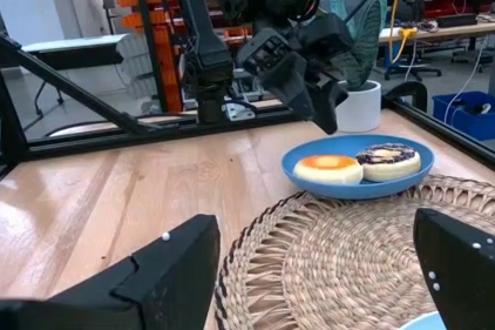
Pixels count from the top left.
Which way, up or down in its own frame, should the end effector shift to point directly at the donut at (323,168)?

It's down.

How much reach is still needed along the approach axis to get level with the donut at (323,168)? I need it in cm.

32.5 cm in the pointing direction.

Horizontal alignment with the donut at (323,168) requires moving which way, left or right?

Should be right.

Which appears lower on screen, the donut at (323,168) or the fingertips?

The fingertips are lower in the camera image.

